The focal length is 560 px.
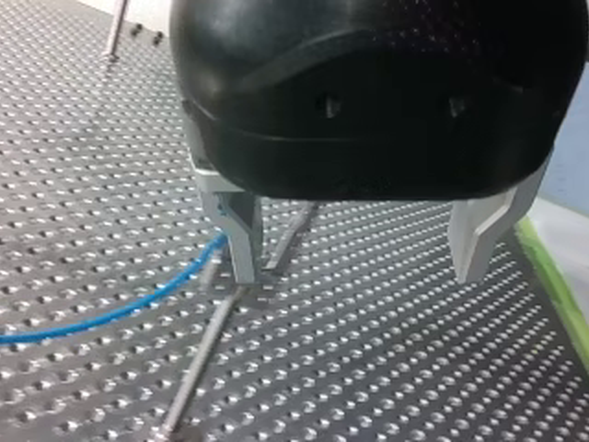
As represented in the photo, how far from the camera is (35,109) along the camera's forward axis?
0.52 meters

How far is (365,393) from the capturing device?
38.1cm

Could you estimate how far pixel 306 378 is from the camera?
0.37 m

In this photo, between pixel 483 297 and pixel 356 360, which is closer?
pixel 356 360

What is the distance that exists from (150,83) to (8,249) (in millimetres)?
351

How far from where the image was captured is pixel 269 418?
0.33 m

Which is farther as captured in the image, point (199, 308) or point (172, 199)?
point (172, 199)

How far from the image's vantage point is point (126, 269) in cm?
39.0

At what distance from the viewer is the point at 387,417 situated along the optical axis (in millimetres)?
370

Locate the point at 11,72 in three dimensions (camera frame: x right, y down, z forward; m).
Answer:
(-0.272, -0.143, 0.556)

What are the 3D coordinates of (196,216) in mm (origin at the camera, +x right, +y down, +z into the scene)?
(-84, -4, 479)

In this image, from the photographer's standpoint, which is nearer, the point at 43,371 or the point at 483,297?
the point at 43,371

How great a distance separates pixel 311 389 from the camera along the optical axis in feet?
1.20

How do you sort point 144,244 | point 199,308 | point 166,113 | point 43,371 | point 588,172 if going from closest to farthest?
point 43,371 < point 199,308 < point 144,244 < point 166,113 < point 588,172

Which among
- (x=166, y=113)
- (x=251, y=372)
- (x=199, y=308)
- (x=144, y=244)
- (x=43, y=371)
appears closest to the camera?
(x=43, y=371)

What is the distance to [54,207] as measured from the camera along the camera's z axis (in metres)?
0.42

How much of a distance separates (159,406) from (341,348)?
0.15 metres

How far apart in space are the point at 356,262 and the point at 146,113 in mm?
275

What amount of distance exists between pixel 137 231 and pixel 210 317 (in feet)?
0.32

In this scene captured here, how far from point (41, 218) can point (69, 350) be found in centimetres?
12.3

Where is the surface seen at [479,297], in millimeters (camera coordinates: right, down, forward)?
(184, 76, 549)

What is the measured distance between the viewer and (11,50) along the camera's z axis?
59.4cm

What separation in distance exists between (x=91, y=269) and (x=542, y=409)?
1.176ft
